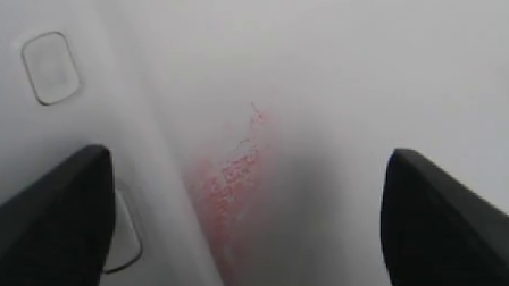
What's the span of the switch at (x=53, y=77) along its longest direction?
Along its longest axis, the switch at (x=53, y=77) measures 1.8 cm.

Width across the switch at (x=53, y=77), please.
The width of the switch at (x=53, y=77) is 1.1 cm.

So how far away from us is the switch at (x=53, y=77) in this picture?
The switch at (x=53, y=77) is at a depth of 14.0 cm.

